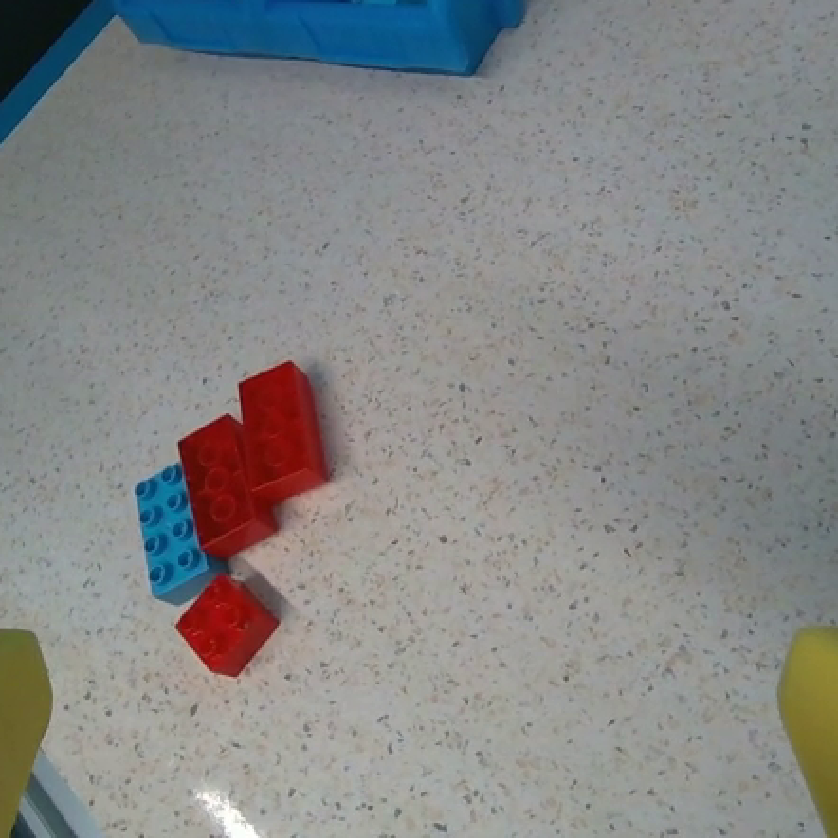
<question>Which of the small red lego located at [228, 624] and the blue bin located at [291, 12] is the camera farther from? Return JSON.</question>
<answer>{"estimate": "blue bin"}</answer>
